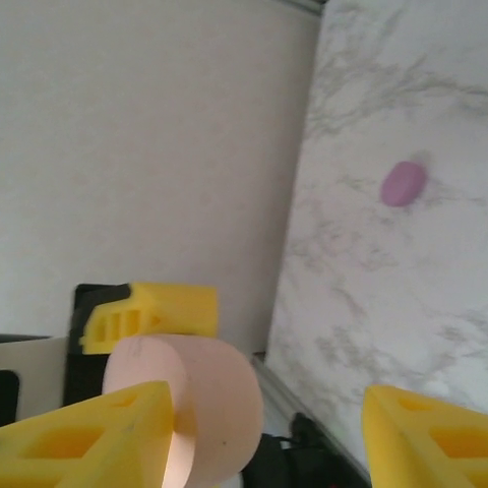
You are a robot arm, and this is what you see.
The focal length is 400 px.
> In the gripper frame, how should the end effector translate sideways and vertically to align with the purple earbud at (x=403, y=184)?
right 15.9 centimetres, down 7.0 centimetres
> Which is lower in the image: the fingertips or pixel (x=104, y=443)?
pixel (x=104, y=443)
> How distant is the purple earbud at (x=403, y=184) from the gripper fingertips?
42.3 centimetres
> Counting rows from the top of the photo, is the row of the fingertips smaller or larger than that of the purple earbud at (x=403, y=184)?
larger
